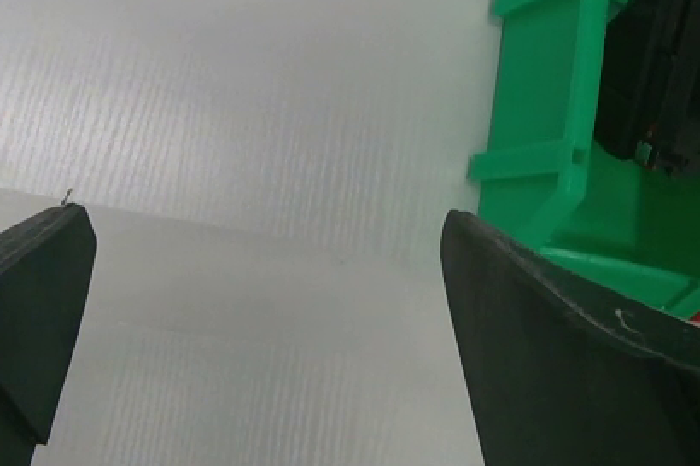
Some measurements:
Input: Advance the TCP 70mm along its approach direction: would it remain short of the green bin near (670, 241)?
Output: yep
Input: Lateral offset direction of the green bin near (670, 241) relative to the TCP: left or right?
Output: Easy: right.
